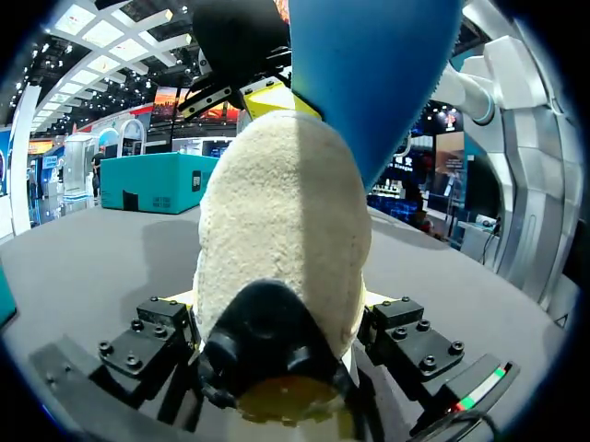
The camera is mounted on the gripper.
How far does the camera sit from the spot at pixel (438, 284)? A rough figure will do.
0.2m

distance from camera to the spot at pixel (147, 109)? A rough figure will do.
3.8m

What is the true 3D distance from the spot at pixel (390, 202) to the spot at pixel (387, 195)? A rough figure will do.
0.2m

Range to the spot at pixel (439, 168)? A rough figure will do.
3.1m

